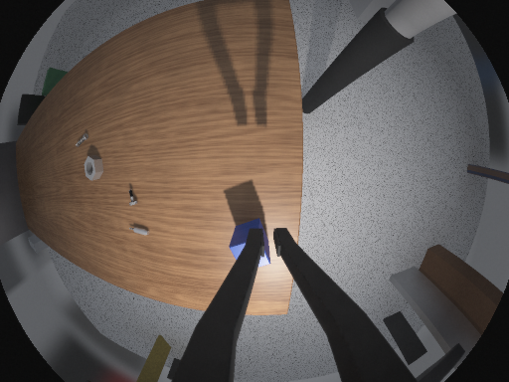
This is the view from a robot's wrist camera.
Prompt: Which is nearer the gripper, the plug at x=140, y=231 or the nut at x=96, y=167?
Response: plug

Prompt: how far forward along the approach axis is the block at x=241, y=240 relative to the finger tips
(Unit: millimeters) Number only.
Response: 43

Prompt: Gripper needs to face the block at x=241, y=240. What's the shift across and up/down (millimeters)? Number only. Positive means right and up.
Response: (-24, -30)

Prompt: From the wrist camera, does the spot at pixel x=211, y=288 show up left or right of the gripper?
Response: left

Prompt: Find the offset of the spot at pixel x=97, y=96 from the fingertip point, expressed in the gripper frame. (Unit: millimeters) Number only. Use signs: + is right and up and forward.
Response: (-302, 191, 97)

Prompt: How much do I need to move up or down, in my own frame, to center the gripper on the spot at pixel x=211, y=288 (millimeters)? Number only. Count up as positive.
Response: -161

